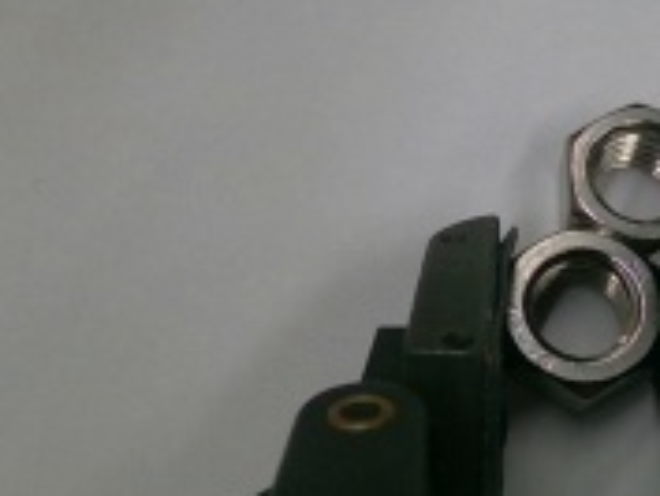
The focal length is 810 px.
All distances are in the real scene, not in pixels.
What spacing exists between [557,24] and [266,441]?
0.077 metres

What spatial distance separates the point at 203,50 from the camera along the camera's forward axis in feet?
0.436

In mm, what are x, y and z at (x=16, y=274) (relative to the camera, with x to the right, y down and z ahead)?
(-43, 4, 123)

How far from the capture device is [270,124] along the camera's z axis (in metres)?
0.126

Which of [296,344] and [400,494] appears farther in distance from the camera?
[296,344]

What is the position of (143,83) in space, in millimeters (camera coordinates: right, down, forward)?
(-28, -25, 132)

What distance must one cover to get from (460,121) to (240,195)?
0.112 feet

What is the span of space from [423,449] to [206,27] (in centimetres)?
9.0

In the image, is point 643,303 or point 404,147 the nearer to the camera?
point 643,303

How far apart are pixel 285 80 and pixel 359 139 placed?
0.053ft

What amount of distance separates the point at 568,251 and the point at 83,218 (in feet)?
0.236

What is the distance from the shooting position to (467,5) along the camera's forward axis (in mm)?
129

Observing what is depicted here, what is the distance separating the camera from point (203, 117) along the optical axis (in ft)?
0.421

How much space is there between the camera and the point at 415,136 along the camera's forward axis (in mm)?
121

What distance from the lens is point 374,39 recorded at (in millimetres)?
129

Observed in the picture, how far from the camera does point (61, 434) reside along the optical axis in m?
0.114

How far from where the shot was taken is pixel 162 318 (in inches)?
4.62

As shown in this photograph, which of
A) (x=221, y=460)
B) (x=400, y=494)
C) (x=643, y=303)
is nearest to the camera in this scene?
(x=400, y=494)

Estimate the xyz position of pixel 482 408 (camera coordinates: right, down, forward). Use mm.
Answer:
(14, 15, 72)

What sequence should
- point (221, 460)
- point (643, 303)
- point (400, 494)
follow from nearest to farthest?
point (400, 494) < point (643, 303) < point (221, 460)

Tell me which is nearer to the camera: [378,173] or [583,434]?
[583,434]

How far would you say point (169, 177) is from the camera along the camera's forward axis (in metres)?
0.125

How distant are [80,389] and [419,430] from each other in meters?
0.062
